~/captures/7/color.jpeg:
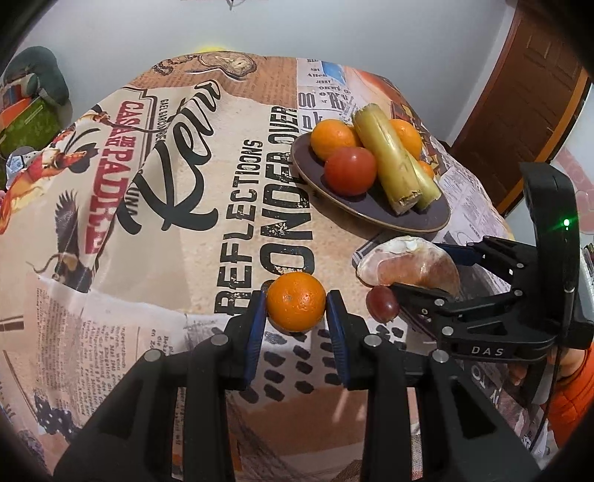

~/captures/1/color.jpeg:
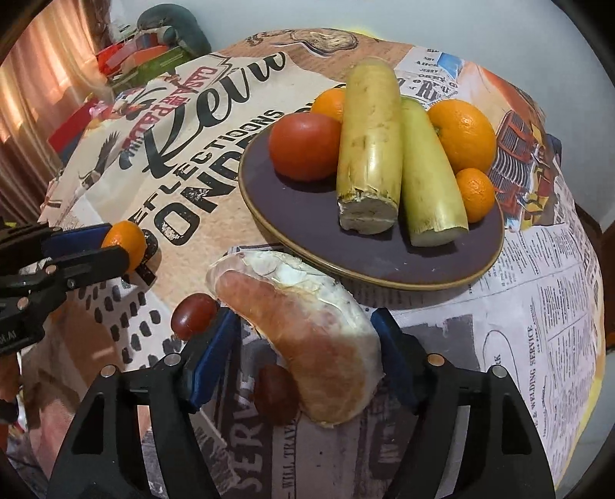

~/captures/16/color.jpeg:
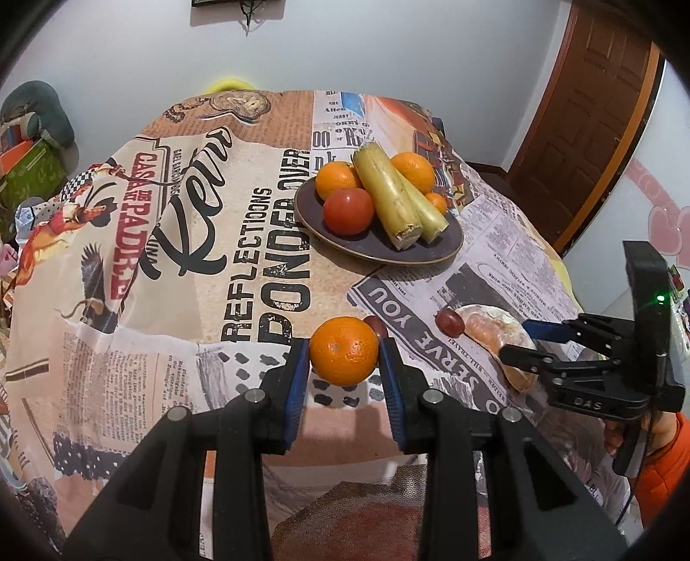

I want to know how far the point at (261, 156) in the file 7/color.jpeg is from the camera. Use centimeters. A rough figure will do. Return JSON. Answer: {"answer_cm": 24}
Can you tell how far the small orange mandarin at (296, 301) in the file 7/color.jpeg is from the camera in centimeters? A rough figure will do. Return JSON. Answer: {"answer_cm": 11}
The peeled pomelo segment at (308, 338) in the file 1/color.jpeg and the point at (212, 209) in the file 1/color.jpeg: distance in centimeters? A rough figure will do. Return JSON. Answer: {"answer_cm": 11}
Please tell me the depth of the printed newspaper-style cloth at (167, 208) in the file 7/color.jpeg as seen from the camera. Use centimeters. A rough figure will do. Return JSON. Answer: {"answer_cm": 17}
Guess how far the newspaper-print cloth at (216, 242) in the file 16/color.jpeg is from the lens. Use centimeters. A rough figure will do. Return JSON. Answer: {"answer_cm": 24}
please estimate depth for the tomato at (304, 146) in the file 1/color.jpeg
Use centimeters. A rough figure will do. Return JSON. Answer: {"answer_cm": 13}
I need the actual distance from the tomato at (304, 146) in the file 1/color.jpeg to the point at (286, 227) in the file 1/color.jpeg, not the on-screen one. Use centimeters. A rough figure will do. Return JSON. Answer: {"answer_cm": 5}
